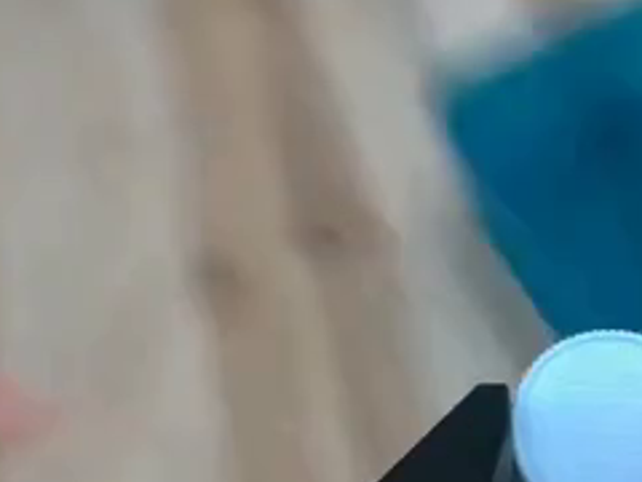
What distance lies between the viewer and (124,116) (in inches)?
17.15

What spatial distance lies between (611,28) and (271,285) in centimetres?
18.3

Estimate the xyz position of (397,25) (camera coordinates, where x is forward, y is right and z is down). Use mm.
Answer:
(440, 40, -109)

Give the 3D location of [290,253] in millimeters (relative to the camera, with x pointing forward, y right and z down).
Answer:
(388, -12, 5)

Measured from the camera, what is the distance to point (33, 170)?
429mm

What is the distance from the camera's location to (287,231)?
393 mm

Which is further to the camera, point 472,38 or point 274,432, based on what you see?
point 472,38

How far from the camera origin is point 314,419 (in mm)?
351

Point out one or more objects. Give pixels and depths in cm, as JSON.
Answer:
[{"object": "medicine bottle", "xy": [616, 429], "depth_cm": 9.6}]

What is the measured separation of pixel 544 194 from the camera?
0.378 metres

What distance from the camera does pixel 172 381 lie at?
36.9 centimetres

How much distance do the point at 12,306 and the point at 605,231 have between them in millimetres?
257

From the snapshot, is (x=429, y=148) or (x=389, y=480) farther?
(x=429, y=148)

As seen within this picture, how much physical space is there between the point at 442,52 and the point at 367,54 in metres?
0.037

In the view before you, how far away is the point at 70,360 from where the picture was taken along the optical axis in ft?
1.248

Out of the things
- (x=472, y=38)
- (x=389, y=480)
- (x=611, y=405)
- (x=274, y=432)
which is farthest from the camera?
(x=472, y=38)

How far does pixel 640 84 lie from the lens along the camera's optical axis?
0.373m

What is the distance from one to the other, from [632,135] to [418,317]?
13.4 cm
